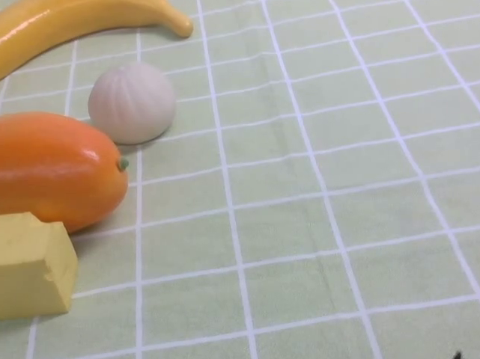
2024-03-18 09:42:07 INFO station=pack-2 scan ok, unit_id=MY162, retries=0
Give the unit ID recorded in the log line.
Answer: MY162
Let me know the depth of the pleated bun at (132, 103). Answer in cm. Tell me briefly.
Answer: The camera is separated from the pleated bun at (132, 103) by 39.0 cm.
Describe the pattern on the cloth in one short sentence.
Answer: It has a grid of white lines on a pale green background.
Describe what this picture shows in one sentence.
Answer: Several food-like items, including a banana, a pale pleated bun, an orange oval fruit or vegetable and a yellow block, sit on the left side of a checked cloth.
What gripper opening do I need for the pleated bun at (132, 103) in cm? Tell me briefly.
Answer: From the image, the width of the pleated bun at (132, 103) is estimated at 5.3 cm.
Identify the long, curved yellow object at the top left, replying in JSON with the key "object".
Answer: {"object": "banana"}
